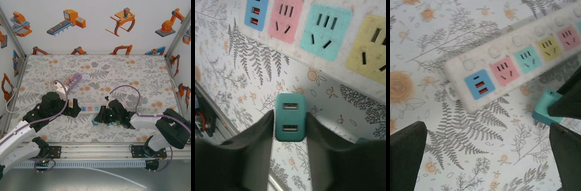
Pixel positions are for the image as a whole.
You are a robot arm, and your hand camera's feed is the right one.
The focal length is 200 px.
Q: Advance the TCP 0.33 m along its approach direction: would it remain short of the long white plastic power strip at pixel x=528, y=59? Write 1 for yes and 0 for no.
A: 0
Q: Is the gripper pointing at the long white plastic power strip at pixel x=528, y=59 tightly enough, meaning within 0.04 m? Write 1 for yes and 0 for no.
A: 0
